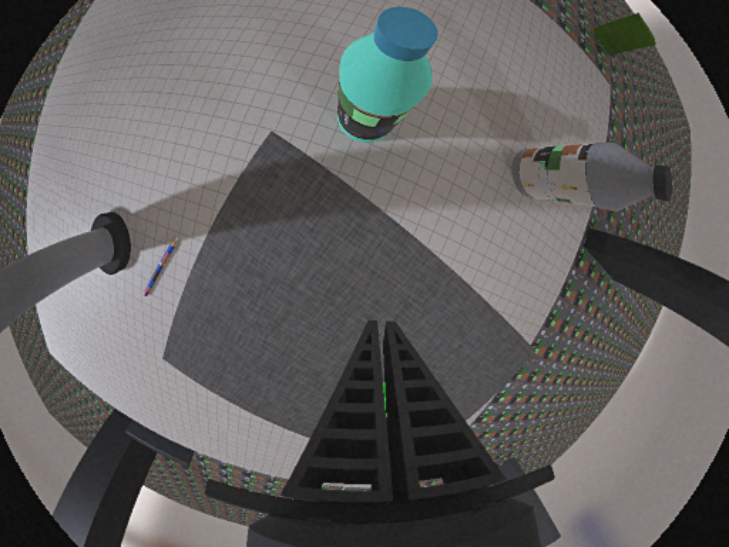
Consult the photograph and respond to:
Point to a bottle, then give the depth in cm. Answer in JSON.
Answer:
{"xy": [385, 74], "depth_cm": 10.4}

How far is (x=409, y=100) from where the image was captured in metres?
0.125

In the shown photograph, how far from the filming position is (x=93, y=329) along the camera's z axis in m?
0.257

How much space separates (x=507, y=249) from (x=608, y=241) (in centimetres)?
129.1

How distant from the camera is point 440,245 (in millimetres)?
285

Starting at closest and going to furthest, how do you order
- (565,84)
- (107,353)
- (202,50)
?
(202,50) → (565,84) → (107,353)

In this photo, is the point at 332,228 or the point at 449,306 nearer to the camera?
the point at 332,228

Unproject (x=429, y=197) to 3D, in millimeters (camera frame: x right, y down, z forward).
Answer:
(74, -87, 265)

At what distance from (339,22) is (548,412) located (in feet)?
9.138

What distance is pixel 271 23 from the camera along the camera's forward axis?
0.170 meters

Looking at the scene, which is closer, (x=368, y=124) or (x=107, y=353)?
(x=368, y=124)

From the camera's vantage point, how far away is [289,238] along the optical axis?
261 millimetres

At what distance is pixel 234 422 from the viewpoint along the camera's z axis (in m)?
0.347

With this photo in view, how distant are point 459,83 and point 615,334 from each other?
2.759 m

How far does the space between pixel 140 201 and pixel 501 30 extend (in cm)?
55.8

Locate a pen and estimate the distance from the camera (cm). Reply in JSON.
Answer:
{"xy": [160, 267], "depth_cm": 24.2}

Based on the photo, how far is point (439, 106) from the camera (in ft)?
0.755

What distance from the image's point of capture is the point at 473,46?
0.202 m

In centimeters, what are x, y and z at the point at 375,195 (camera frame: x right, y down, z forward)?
(1.2, -8.4, 25.8)
